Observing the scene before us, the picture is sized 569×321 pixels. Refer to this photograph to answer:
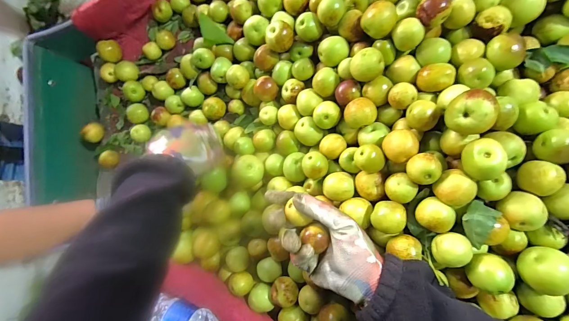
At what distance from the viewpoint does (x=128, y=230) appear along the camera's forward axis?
0.265 metres

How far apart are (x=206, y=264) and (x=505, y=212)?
1.324 feet

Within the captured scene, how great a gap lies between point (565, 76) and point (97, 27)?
70.7cm

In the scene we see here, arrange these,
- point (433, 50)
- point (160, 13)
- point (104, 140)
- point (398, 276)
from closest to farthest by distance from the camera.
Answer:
point (398, 276)
point (433, 50)
point (160, 13)
point (104, 140)

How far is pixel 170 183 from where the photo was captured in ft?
0.991

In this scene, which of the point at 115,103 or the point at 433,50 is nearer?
the point at 433,50

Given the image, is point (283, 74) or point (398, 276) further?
point (283, 74)

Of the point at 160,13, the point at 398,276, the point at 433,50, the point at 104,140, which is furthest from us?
the point at 104,140

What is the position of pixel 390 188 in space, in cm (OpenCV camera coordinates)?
(12.2, 3.2, 31.5)

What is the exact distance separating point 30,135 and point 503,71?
2.479ft

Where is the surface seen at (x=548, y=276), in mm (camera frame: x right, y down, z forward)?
(253, 111, 262)

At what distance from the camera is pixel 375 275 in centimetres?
26.5

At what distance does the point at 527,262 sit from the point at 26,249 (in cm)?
68.0

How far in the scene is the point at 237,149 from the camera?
432mm

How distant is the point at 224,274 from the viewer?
43.1 cm

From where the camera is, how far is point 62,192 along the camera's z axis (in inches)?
21.64

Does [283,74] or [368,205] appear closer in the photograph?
[368,205]

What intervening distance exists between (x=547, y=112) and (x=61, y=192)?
0.775 meters

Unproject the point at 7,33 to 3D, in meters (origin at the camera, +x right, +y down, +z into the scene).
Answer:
(-0.597, -0.274, 0.588)

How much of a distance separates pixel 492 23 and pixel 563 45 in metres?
0.087

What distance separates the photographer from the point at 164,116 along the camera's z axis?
495mm

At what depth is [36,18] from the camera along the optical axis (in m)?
0.615

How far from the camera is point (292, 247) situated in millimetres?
269
